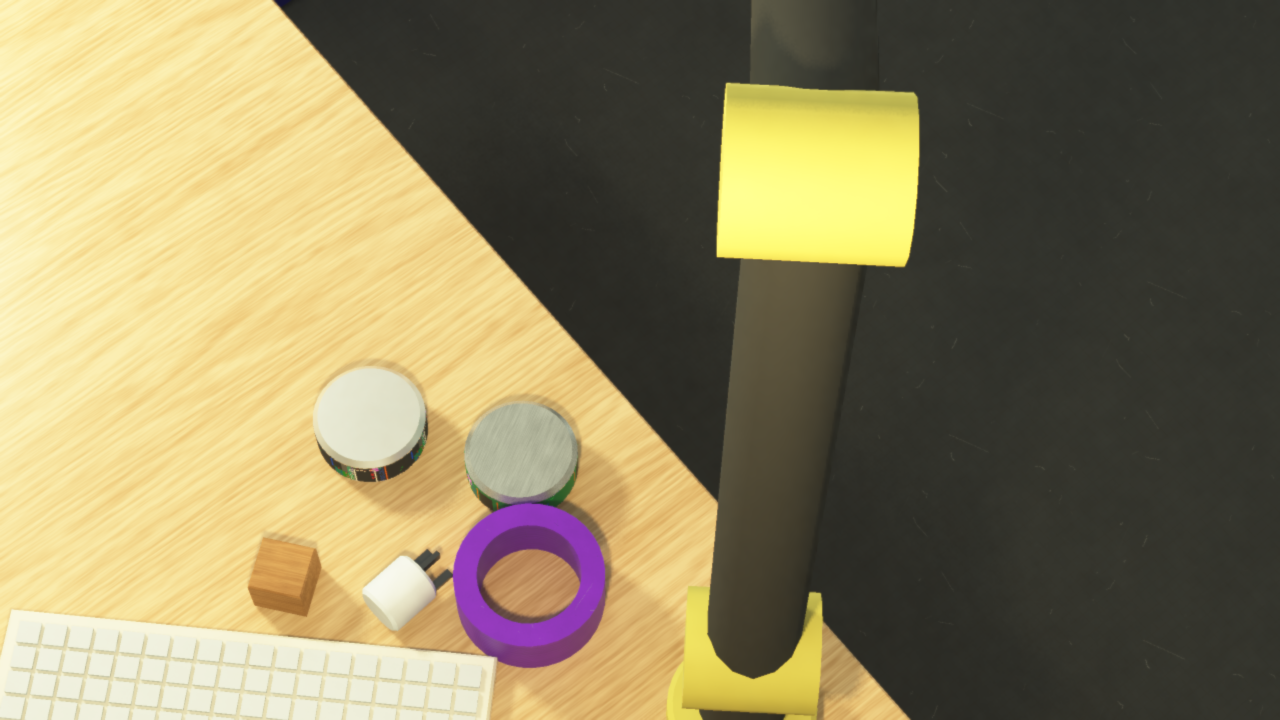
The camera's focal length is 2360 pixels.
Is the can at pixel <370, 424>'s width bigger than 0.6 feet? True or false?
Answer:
False.
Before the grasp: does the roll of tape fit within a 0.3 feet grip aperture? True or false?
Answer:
False.
